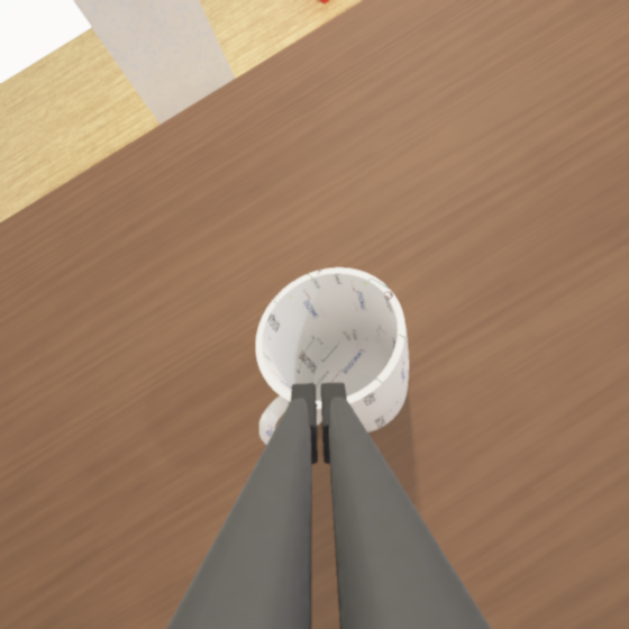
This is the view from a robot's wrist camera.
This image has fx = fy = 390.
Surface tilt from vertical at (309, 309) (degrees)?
3 deg.
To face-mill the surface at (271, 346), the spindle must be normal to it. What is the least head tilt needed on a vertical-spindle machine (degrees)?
89 deg.
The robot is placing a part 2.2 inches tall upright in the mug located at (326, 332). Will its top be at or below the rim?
Yes.
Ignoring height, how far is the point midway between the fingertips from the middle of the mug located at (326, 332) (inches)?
2.0 inches.
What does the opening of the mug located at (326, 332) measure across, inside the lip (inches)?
3.4 inches.
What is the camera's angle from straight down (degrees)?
33 deg.
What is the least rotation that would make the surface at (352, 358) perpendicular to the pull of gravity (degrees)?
0 deg.
